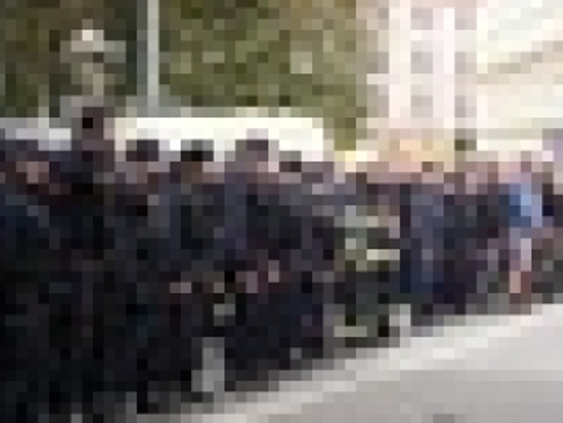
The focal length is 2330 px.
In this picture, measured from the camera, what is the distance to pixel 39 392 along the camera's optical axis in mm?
12356

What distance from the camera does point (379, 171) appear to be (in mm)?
21066

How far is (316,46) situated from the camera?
44282 millimetres

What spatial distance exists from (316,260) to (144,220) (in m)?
4.35

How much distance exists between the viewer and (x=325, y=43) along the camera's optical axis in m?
44.7

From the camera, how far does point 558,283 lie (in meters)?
27.2

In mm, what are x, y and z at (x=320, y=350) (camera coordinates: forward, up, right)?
(18390, -1090, 304)

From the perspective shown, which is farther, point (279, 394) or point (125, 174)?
point (279, 394)

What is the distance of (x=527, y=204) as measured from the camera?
25314mm

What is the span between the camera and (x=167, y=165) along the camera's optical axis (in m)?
14.2

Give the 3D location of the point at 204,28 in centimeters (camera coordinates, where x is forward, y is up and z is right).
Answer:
(4279, 334, -141)

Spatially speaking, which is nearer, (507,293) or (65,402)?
(65,402)

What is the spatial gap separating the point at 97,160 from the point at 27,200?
0.80 m

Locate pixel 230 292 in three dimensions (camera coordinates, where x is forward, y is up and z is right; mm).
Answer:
(15657, -541, -341)

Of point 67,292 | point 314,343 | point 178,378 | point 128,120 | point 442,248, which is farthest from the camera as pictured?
point 128,120

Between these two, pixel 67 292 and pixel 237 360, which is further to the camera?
pixel 237 360

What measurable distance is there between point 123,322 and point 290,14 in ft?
98.9

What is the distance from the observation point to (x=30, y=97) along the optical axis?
40.5 m

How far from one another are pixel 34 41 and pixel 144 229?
27811 millimetres

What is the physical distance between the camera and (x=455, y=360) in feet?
62.0

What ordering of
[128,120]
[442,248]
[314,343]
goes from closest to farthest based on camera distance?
1. [314,343]
2. [442,248]
3. [128,120]

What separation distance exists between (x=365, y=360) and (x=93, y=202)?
6400mm

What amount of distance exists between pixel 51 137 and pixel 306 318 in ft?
13.4
